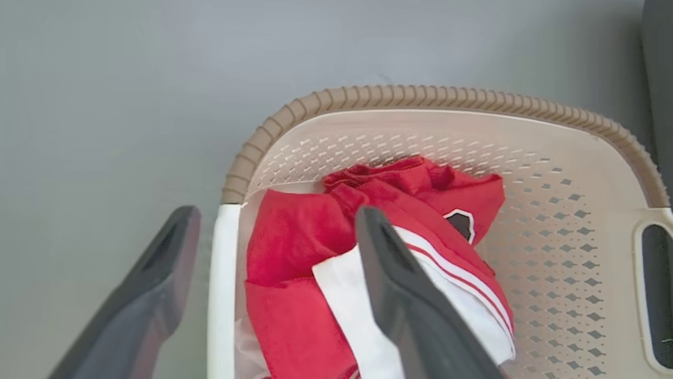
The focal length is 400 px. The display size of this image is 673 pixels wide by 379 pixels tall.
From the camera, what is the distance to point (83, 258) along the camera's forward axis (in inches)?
10.31

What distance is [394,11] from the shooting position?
41.9 cm

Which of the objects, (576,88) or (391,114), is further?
(576,88)

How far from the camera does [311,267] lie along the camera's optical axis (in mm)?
236

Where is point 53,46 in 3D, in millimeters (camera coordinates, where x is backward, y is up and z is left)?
(-270, 111, 216)

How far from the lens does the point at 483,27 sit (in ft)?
1.513

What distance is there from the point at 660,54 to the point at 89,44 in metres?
0.511

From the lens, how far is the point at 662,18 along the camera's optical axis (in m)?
0.408

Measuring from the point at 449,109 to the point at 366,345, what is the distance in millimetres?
147

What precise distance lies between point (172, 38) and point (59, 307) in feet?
0.755

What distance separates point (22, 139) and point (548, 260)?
15.58 inches

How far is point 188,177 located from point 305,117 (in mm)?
152

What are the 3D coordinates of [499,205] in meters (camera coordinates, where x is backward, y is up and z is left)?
(-0.317, -0.012, -0.119)

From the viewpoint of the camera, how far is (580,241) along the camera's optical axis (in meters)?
0.298

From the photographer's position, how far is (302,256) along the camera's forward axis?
0.239 meters

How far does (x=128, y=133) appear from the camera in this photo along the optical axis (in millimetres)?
288

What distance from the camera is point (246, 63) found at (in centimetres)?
34.0

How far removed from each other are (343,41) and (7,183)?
31.1 cm

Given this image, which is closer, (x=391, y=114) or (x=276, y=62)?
(x=391, y=114)

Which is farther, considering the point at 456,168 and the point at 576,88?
the point at 576,88

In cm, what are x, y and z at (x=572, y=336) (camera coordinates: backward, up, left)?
(-29.5, -10.1, -16.0)
